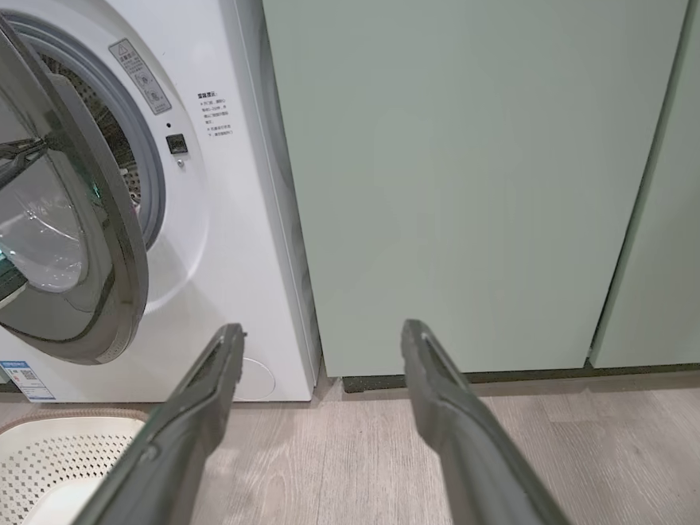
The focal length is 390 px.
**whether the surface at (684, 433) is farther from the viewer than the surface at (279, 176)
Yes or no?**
Yes.

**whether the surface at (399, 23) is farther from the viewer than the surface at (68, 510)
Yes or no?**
No.

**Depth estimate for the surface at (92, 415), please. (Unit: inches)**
21.6

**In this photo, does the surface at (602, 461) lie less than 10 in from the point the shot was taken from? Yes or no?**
No.

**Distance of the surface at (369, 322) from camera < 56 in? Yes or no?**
Yes.

